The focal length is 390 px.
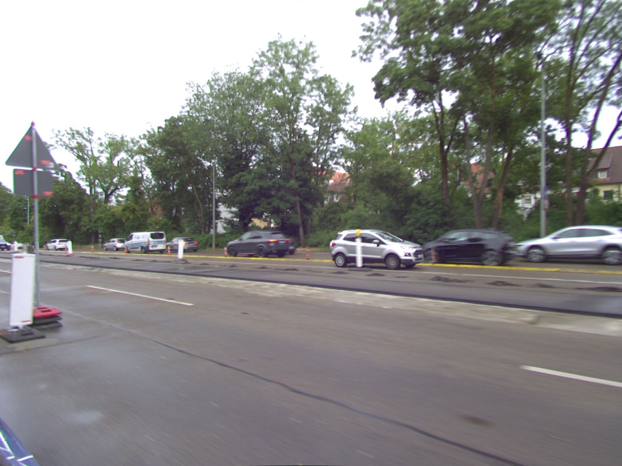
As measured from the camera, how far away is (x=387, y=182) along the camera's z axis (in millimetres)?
26627

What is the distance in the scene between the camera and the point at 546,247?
689 inches

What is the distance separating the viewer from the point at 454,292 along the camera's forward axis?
377 inches

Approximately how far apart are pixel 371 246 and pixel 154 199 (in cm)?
3745

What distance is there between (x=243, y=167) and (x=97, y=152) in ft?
93.1

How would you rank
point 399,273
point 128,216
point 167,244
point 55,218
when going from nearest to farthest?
point 399,273 → point 167,244 → point 128,216 → point 55,218

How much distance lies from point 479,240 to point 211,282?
11150mm

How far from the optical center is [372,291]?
397 inches

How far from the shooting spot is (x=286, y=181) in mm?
33240

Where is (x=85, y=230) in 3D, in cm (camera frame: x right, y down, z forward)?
(-3357, -45, 5699)

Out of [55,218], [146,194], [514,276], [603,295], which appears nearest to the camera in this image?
[603,295]

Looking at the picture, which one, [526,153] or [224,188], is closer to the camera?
[526,153]

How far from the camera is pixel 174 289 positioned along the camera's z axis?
36.1 ft

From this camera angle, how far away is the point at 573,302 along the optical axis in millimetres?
8013

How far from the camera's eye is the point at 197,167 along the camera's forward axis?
1740 inches

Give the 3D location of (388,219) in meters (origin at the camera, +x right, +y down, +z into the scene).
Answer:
(6.24, -1.05, 31.38)

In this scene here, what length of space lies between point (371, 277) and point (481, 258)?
5.91m

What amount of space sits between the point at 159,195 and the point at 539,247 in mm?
36433

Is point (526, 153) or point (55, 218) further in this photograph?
point (55, 218)

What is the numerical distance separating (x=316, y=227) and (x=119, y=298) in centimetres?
2843

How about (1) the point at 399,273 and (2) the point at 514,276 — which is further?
(1) the point at 399,273

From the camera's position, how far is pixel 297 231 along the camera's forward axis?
35714 millimetres

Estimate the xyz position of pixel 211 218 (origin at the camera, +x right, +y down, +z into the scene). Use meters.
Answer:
(-10.57, -1.45, 40.97)
